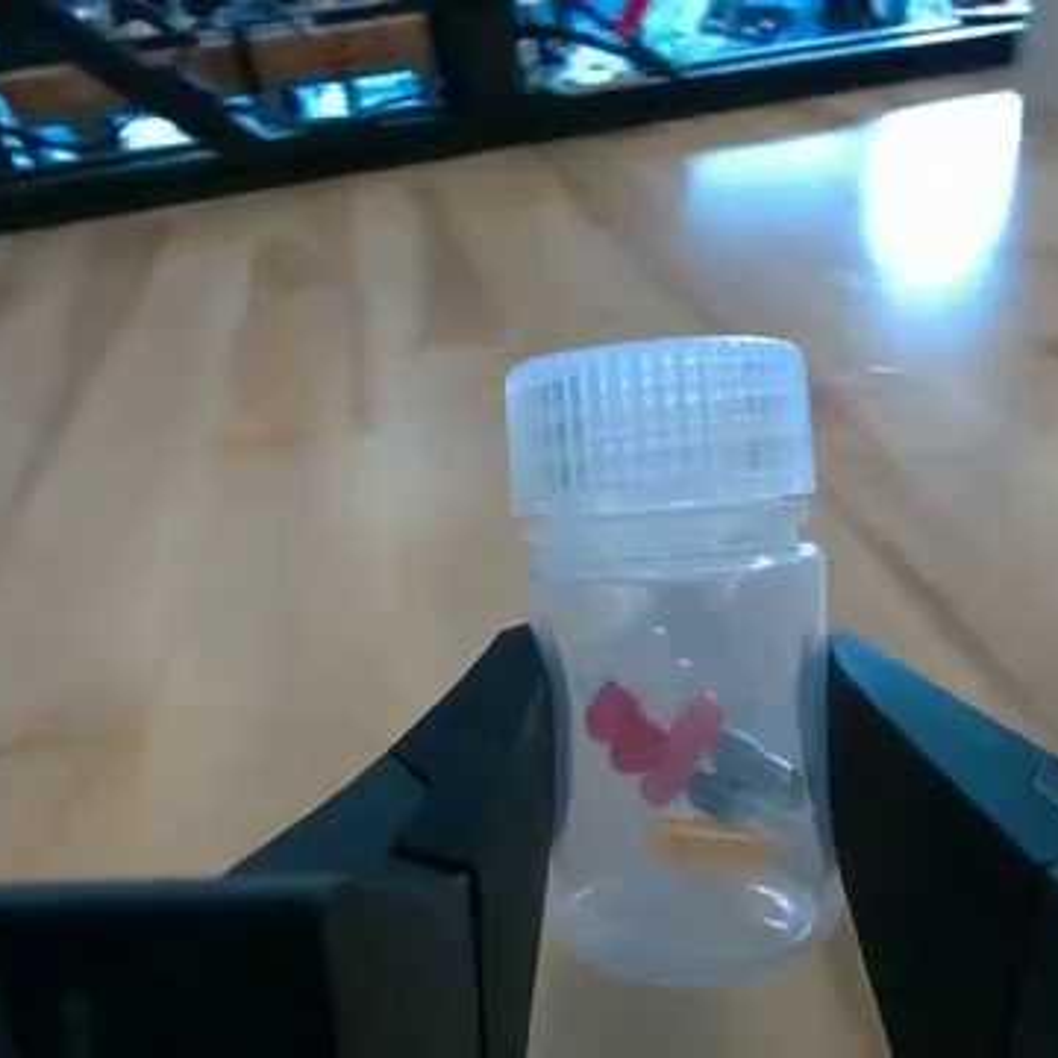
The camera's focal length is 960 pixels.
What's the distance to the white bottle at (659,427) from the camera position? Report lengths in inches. 3.5 inches
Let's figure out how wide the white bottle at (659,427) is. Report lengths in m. 0.027 meters
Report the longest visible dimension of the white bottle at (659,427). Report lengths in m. 0.064 meters
